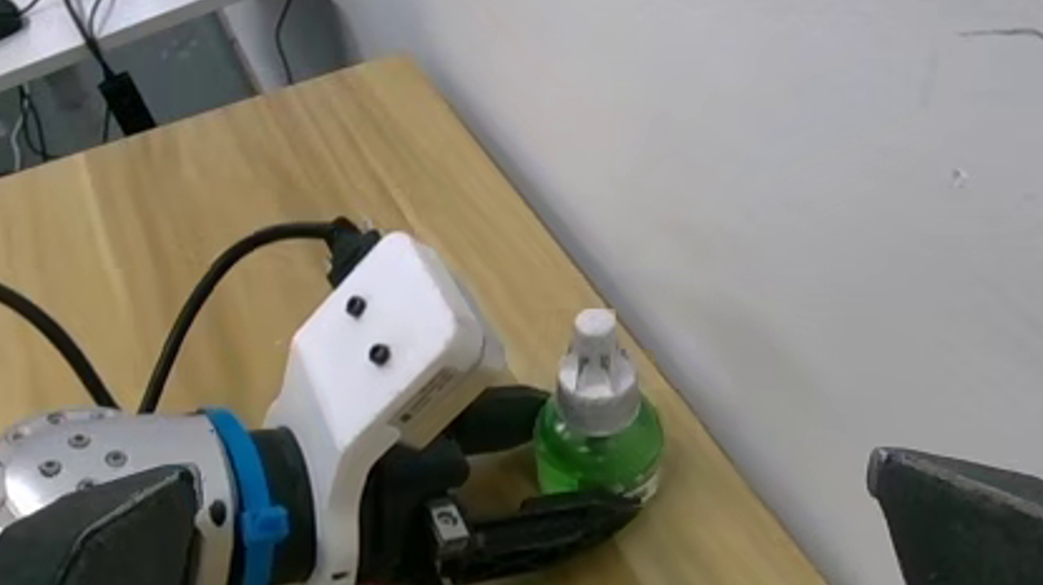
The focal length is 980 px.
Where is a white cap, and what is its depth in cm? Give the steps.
Location: (596, 382)
Edges: (559, 372), (634, 372)
Span in pixels = 634 - 559 = 75 px
Physical span ≈ 2.4 cm
Distance from the camera = focal length · physical span / span in pixels = 980 · 2.4 / 75 = 31.4 cm
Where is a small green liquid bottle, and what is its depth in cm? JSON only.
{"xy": [596, 438], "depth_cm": 32.4}
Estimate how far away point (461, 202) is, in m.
0.48
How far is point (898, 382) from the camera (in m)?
0.29
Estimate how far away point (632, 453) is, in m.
0.33
